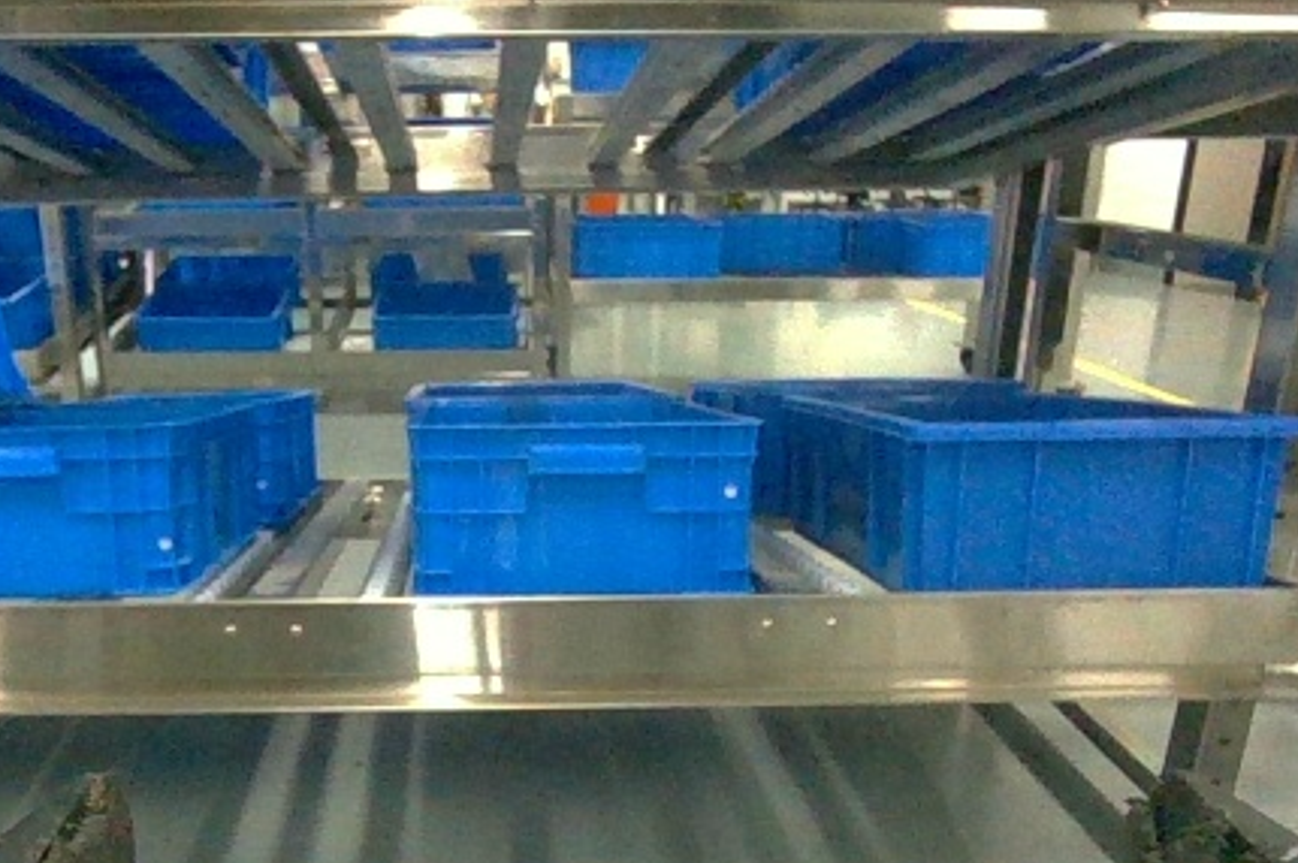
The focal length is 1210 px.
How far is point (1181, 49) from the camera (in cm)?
109.2
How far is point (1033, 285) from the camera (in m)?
1.731
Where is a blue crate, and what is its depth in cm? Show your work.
Position in the image: (544, 493)
Endpoints: (415, 490), (747, 490)
Size in the image = 747 − 415 = 332 px
True size ≈ 30.4 cm
Distance from the camera = focal length × true size ÷ size in the image = 1210 × 30.4 ÷ 332 = 110.8 cm
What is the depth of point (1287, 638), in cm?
110.5
